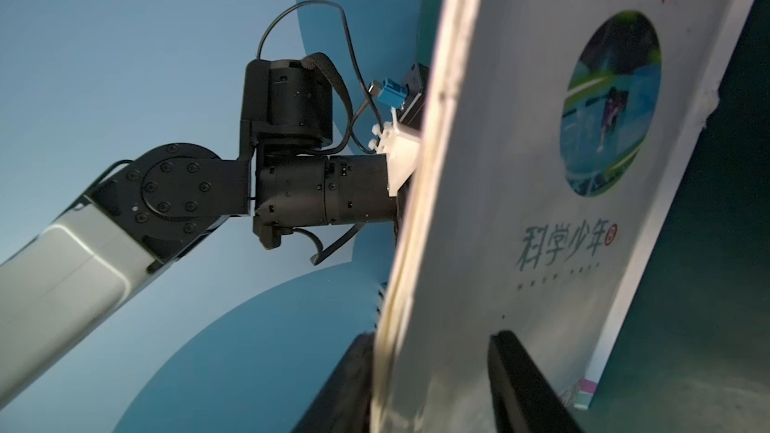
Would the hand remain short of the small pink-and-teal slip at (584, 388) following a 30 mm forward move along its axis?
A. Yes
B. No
A.
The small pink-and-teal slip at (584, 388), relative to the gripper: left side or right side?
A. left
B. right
B.
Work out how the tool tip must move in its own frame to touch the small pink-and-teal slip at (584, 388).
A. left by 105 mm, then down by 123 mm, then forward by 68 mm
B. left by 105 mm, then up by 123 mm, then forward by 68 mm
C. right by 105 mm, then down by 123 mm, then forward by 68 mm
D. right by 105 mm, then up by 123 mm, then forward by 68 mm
C.
